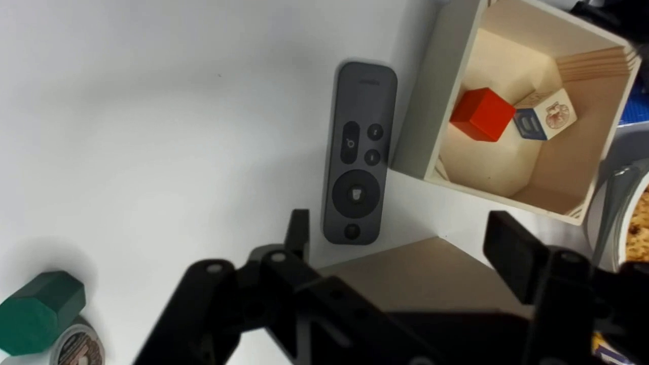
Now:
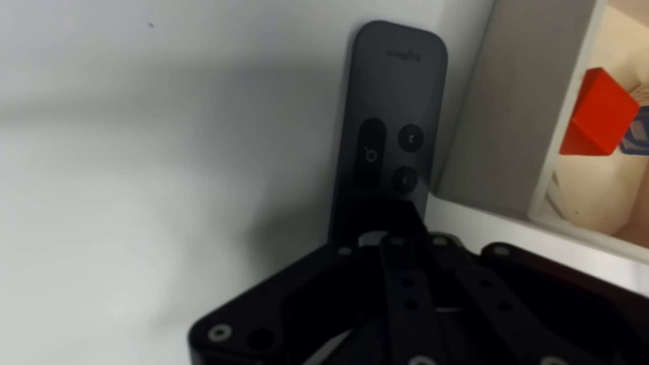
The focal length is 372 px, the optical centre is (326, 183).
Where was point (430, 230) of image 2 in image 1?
[389, 188]
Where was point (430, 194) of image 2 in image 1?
[388, 167]
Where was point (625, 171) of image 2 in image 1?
[525, 150]
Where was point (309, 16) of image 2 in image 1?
[312, 61]
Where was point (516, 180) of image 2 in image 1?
[424, 157]
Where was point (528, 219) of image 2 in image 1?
[426, 178]
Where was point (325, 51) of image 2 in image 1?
[322, 81]
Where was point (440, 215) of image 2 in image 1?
[394, 179]
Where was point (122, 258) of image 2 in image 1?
[210, 203]
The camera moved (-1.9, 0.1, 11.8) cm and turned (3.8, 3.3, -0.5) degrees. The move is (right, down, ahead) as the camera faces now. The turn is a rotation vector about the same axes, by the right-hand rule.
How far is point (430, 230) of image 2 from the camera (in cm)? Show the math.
Match in image 1: (389, 188)
Lens distortion: small
Corrected for the turn = (389, 188) rotated by (-3.8, -3.3, 0.5) degrees = (367, 213)
Disparity in x = 367 - 430 = -63 px
Pixels from centre = 367 - 326 = 41 px
Depth = (focal length · move right - pixels from centre · move ahead) / disparity = (372 · (-1.9) - 41 · 11.8) / (-63) = (-706.8 - 483.8) / (-63) = -1190.6 / (-63) = 18.9 cm
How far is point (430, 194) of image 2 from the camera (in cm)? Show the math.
Match in image 1: (388, 167)
Lens distortion: small
Corrected for the turn = (388, 167) rotated by (-3.8, -3.3, 0.5) degrees = (366, 192)
Disparity in x = 366 - 430 = -64 px
Pixels from centre = 366 - 326 = 40 px
Depth = (focal length · move right - pixels from centre · move ahead) / disparity = (372 · (-1.9) - 40 · 11.8) / (-64) = (-706.8 - 472) / (-64) = -1178.8 / (-64) = 18.4 cm
